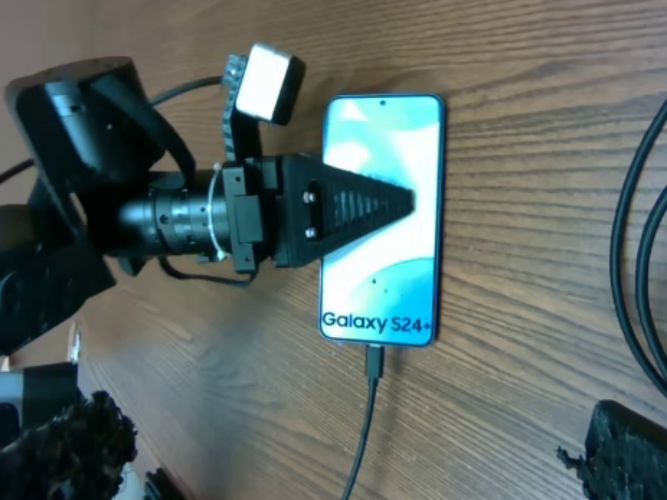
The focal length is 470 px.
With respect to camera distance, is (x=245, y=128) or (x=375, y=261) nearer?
(x=245, y=128)

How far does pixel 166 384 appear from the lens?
0.62m

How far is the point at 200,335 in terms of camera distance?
1.774 feet

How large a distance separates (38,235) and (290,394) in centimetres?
23.4

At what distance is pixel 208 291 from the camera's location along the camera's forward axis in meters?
0.52

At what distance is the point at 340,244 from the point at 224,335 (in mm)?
257

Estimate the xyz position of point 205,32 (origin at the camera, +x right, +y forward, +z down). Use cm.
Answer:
(-14.1, 52.6, -24.1)

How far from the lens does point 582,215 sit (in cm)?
22.7

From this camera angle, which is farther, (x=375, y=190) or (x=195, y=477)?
(x=195, y=477)

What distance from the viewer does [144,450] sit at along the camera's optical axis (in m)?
0.68

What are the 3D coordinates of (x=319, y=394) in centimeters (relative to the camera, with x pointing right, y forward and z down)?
(-1.1, 38.3, 11.8)

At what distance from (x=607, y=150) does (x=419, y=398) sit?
186 millimetres

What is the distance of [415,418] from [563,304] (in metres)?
0.13

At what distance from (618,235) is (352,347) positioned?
20.2cm

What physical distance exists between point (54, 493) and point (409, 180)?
0.25m

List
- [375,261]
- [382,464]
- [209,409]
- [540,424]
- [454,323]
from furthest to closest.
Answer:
[209,409] → [382,464] → [375,261] → [454,323] → [540,424]

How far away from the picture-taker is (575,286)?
23.0cm

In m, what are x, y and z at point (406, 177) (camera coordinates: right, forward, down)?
(0.047, 0.296, -0.046)

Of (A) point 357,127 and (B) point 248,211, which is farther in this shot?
(A) point 357,127

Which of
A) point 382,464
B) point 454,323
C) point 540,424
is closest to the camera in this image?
point 540,424

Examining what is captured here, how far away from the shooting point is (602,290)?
8.67 inches

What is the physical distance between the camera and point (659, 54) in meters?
0.20

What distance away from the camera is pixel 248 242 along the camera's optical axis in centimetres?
26.8
